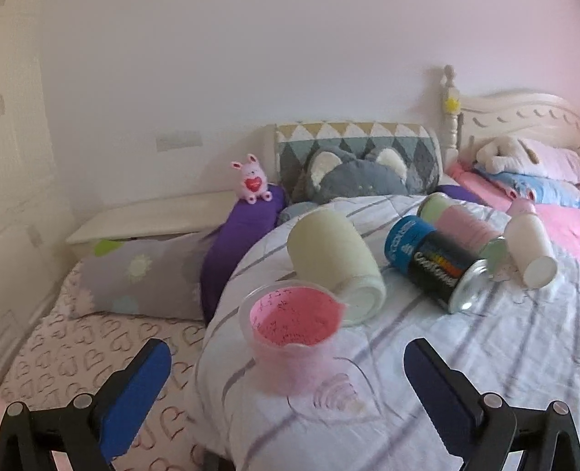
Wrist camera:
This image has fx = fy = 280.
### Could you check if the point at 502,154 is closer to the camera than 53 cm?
no

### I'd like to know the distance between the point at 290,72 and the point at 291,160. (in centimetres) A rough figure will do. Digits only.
43

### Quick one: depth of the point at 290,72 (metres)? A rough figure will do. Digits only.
1.12

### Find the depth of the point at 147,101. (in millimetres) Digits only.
1200

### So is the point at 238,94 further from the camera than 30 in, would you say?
yes

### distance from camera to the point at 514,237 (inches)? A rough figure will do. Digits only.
11

